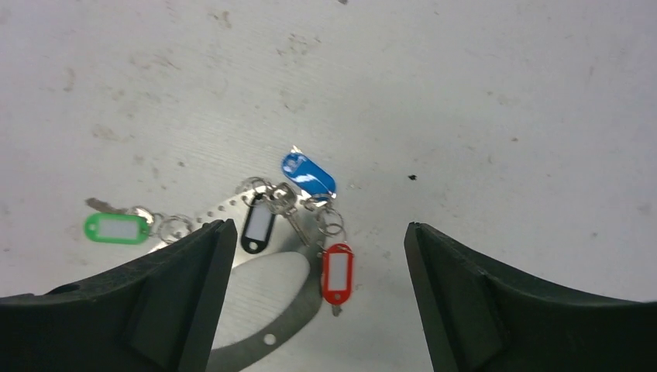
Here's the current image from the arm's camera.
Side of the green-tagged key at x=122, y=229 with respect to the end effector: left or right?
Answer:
left
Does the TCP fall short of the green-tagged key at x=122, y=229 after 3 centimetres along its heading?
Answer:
yep
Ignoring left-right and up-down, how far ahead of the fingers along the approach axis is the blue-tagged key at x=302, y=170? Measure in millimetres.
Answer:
102
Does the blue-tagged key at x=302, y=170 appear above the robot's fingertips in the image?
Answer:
yep
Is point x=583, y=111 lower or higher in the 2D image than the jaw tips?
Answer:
higher
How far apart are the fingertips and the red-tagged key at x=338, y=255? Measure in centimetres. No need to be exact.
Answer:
13
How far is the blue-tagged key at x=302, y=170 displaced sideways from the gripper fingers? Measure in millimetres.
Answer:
left 16
